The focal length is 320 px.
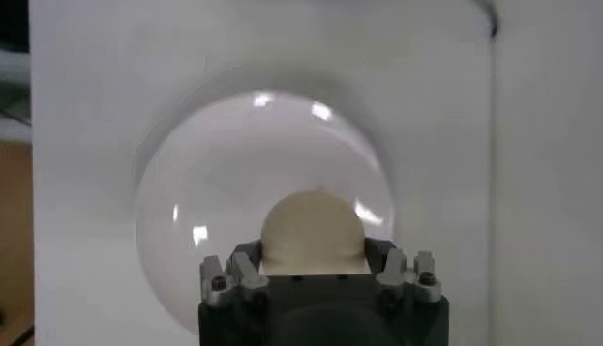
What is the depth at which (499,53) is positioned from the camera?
1.478 feet

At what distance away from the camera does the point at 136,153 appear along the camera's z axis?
39.0 cm

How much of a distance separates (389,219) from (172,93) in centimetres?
31.8

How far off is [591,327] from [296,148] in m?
0.370

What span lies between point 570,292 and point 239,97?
0.435 meters

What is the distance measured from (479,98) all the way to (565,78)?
10.7cm

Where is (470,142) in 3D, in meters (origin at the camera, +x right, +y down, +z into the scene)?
(0.241, -0.043, 0.448)

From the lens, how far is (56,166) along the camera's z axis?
14.87 inches

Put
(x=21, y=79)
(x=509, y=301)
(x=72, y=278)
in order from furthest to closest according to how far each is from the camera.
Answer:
(x=21, y=79)
(x=509, y=301)
(x=72, y=278)

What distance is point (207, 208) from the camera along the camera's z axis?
395 millimetres

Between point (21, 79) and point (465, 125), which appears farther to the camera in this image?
point (21, 79)

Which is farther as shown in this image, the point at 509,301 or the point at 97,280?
the point at 509,301

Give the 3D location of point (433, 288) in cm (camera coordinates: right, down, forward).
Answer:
(6.3, 5.5, 14.9)

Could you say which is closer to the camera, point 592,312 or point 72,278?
point 592,312

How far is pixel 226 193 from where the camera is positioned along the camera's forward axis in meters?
0.399

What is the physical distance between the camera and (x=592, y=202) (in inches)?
12.61

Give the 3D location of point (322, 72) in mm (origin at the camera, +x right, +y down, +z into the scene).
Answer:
(28, -133, 421)

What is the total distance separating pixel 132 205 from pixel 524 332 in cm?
52.6

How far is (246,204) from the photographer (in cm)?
40.3

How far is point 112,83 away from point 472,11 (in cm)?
49.0

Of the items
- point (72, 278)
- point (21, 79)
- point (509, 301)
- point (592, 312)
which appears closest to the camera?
point (592, 312)

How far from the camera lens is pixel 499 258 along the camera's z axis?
1.460 feet

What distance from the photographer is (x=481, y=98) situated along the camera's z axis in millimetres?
450
